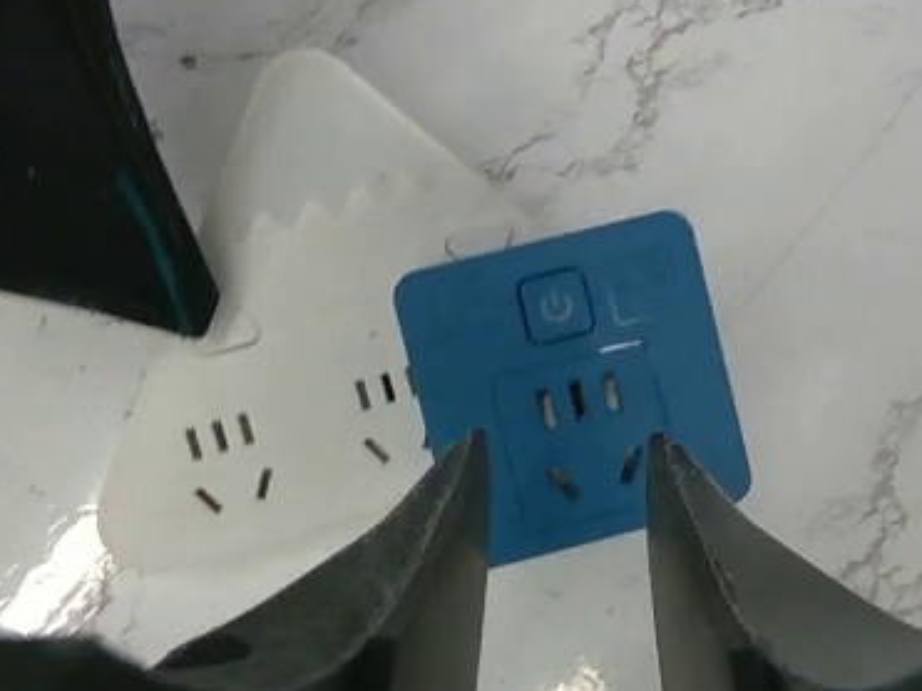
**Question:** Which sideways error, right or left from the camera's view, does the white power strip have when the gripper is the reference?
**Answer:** left

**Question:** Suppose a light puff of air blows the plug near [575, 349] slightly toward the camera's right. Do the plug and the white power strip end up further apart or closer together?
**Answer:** further apart

